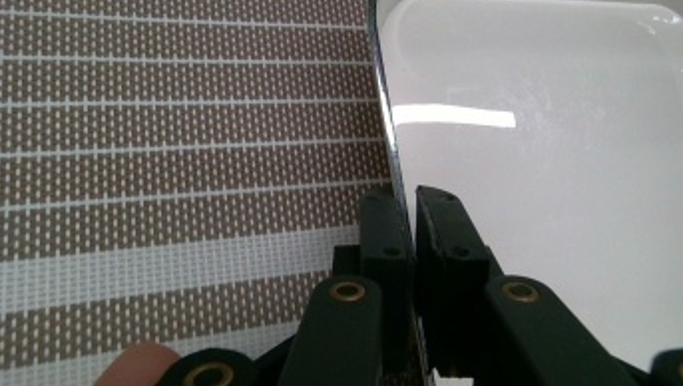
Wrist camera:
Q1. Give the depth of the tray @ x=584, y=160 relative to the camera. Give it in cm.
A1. 13.2 centimeters

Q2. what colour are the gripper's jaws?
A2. the gripper's jaws are black.

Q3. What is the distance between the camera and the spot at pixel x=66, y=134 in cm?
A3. 11.0 centimeters

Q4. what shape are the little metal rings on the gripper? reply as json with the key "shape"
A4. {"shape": "round"}

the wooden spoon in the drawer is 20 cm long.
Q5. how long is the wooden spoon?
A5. 20 cm long

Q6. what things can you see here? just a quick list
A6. gripper jaws, tray, woven mat, fingertip

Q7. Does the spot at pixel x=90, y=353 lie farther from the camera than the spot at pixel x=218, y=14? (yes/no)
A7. No

